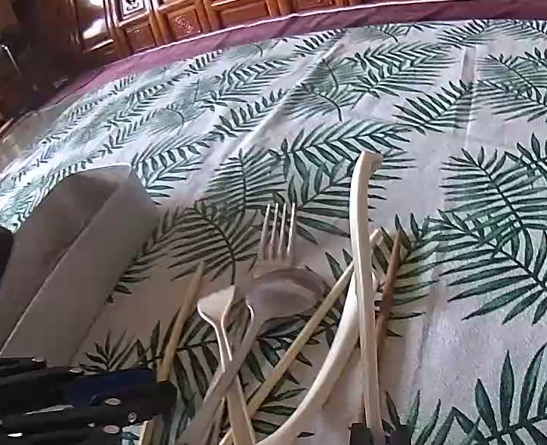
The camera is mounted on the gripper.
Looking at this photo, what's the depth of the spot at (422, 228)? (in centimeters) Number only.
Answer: 28.4
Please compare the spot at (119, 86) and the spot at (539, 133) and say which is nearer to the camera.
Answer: spot at (539, 133)
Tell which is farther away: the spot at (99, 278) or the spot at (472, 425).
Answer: spot at (99, 278)
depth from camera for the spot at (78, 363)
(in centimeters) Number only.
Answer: 30.6
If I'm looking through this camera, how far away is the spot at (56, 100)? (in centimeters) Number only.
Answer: 162.8
